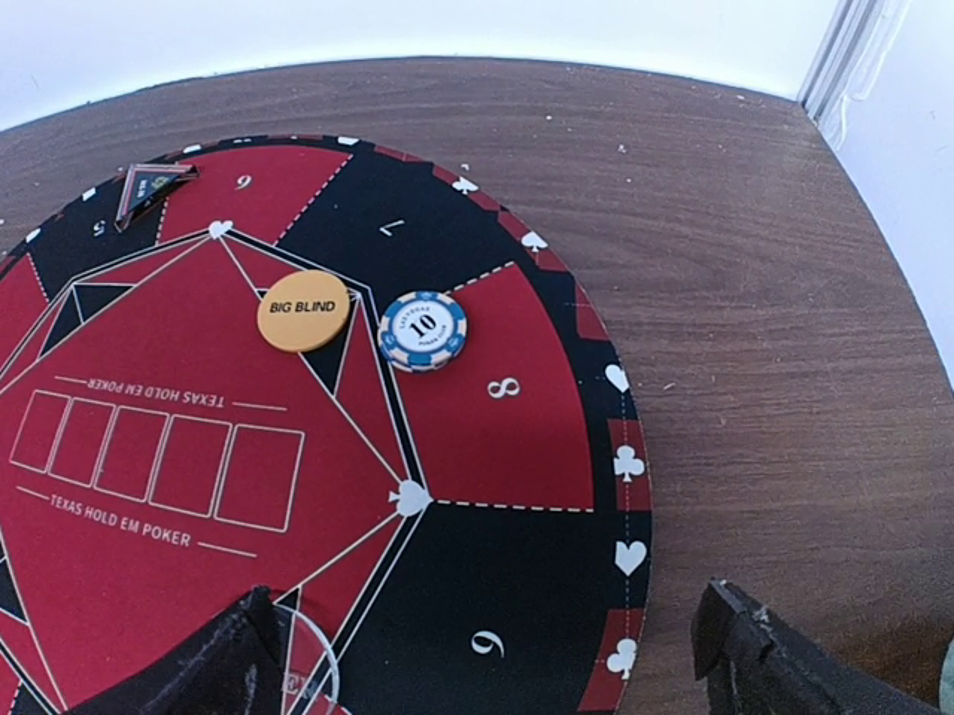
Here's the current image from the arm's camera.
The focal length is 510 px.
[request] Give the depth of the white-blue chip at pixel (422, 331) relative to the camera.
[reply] The range from the camera to the white-blue chip at pixel (422, 331) is 23.1 centimetres.
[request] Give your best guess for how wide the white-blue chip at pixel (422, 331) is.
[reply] The span of the white-blue chip at pixel (422, 331) from edge to edge is 4.0 centimetres.
